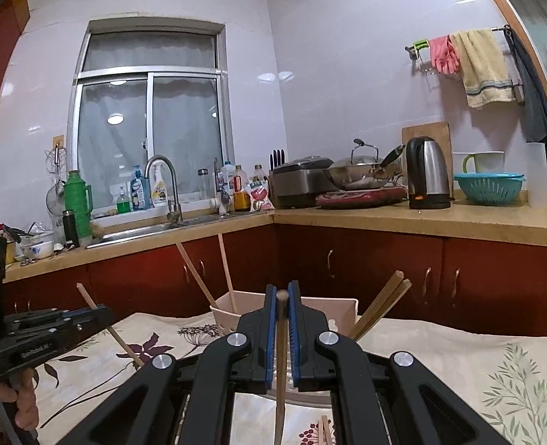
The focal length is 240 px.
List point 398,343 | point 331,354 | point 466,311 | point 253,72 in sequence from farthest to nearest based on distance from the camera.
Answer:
point 253,72, point 466,311, point 398,343, point 331,354

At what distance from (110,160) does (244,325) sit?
165.2 centimetres

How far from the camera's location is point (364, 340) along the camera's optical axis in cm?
39.8

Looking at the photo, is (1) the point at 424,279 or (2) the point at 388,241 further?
(2) the point at 388,241

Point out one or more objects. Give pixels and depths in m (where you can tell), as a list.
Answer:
- tabletop (457, 364): 0.247 m
- round-tipped stick (281, 364)

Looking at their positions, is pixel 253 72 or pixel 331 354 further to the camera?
pixel 253 72

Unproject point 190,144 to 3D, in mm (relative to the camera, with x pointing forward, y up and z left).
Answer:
(1555, 541, 577)

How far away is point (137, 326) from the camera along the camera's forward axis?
0.511 metres

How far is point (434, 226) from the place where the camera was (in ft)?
1.551

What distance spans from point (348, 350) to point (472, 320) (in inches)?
23.68

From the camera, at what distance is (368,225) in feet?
2.099

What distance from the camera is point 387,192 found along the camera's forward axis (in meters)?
0.846

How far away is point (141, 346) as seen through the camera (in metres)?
0.423

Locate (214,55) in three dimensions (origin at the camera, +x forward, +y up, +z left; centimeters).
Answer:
(160.7, 137.5, 49.7)

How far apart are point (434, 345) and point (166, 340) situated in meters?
0.543

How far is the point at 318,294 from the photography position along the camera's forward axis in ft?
2.892

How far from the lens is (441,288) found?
1.563ft

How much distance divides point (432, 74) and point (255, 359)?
1.274 meters
